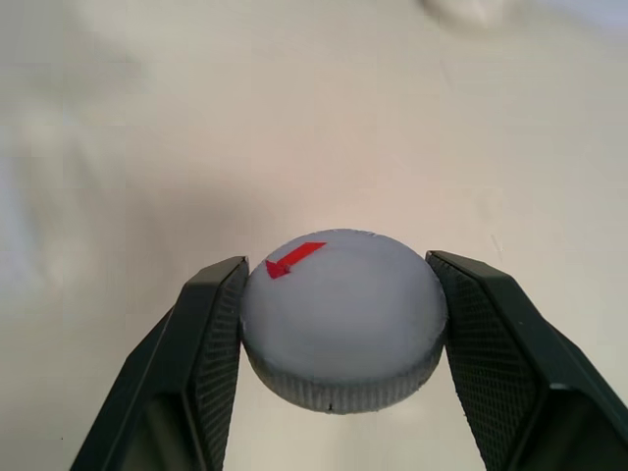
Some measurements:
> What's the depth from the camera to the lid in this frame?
3.1 in
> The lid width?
1.7 in
